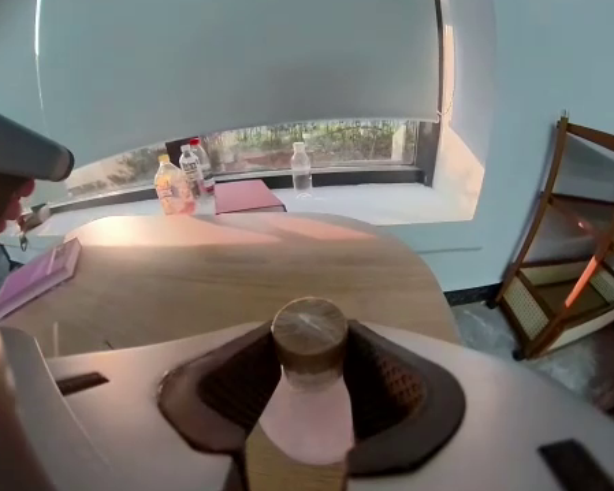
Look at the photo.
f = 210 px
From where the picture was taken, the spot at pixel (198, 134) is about 55.6 centimeters away.
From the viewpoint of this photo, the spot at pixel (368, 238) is 31.8 centimeters away.
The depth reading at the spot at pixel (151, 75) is 43.6 centimeters.
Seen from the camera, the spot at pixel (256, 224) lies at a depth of 38.4 centimeters.
